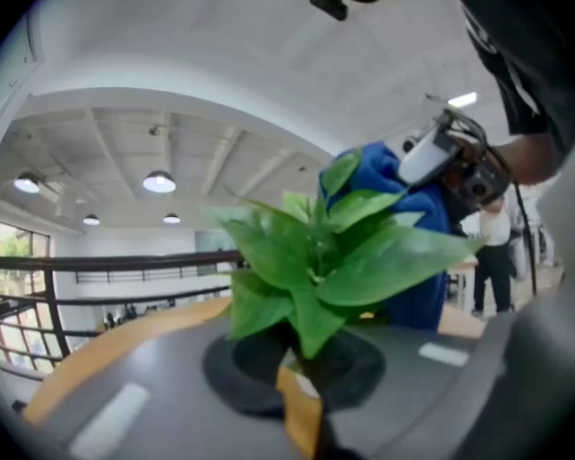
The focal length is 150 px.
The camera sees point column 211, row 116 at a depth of 40.9 inches.
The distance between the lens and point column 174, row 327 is 14.1 inches.
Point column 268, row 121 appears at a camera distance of 48.8 inches.
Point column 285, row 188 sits 234.5 inches from the camera.
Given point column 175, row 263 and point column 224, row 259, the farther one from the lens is point column 224, row 259.
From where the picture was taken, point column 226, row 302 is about 24.1 inches away.
